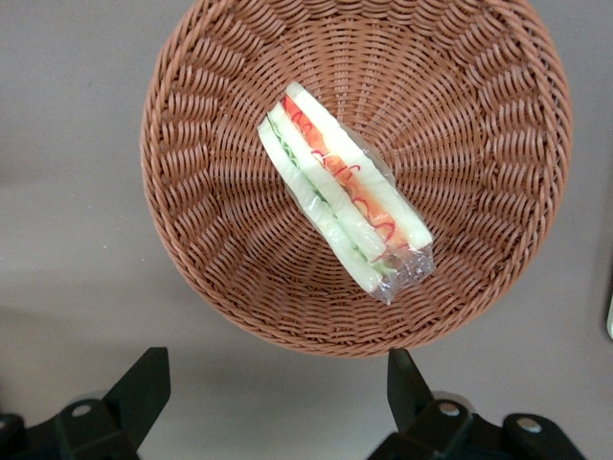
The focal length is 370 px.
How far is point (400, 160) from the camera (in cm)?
29.1
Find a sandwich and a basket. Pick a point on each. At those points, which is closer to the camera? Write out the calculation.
Sandwich: at (341, 206), depth ≈ 21.2 cm
Basket: at (206, 114), depth ≈ 28.2 cm
Depths: 21.2 < 28.2
Answer: sandwich
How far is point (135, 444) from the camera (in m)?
0.121
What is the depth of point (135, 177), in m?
0.318
